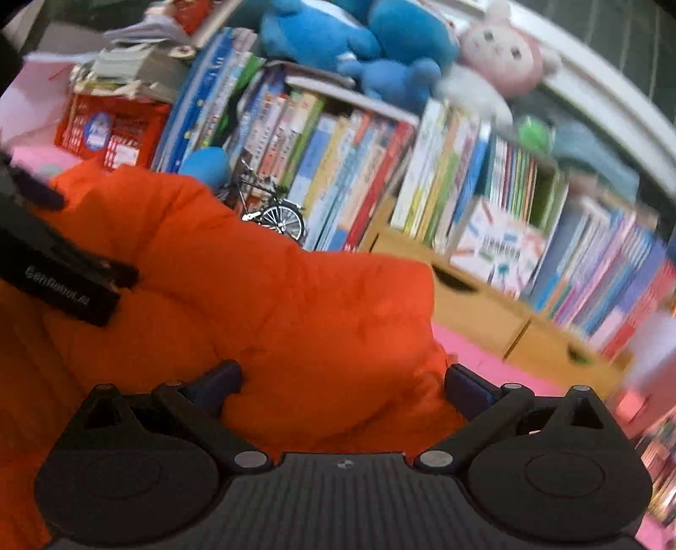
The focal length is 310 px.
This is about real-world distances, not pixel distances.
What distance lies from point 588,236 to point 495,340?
20.8cm

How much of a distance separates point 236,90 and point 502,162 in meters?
0.404

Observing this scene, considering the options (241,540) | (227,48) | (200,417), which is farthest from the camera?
(227,48)

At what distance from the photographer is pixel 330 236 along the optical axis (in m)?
0.443

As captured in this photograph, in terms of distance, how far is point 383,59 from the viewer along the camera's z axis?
1.220 ft

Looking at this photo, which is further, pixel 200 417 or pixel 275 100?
pixel 275 100

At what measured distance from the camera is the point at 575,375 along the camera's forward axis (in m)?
0.375

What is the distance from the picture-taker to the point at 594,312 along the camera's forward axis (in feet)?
1.280

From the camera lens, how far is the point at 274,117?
1.303 ft

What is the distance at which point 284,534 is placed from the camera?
1.44 inches

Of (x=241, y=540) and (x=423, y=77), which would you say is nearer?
(x=241, y=540)

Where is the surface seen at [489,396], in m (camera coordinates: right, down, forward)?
(0.047, 0.034, 0.091)

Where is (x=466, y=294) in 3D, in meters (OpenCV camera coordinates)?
(0.156, 0.003, 0.387)

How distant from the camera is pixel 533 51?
13.28 inches

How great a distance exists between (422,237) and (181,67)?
48.0 cm

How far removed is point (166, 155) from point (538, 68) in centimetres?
62.2

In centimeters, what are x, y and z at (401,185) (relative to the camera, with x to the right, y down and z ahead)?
(8.1, -15.4, 43.3)

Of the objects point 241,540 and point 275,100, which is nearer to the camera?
point 241,540

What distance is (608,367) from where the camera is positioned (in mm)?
368

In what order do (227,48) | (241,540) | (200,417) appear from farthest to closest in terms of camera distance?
(227,48), (200,417), (241,540)

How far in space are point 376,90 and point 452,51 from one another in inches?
5.45

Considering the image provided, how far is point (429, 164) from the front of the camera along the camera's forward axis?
1.370 feet

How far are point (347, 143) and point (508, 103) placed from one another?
0.303 metres
